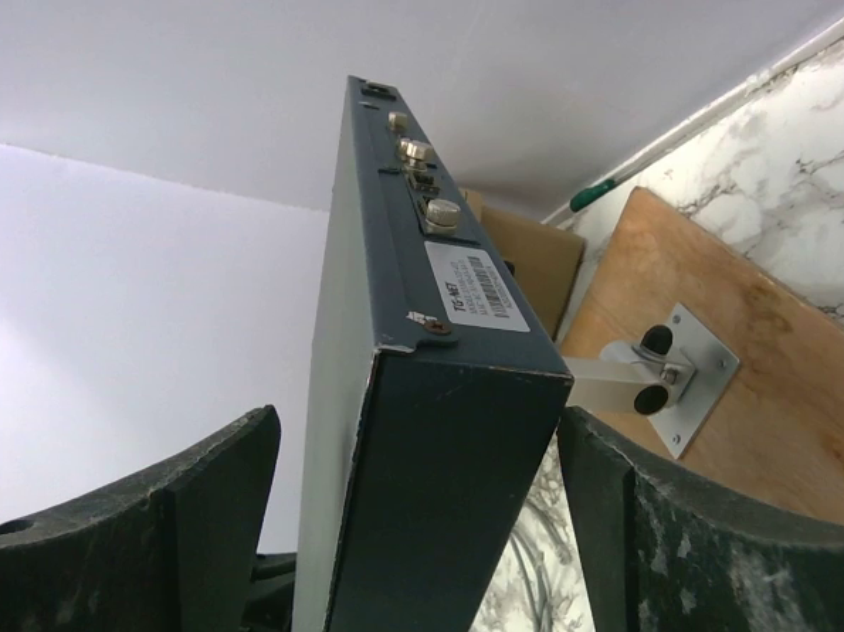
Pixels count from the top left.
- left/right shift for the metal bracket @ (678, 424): Right 20.8 cm.
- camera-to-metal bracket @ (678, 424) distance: 46.3 cm.
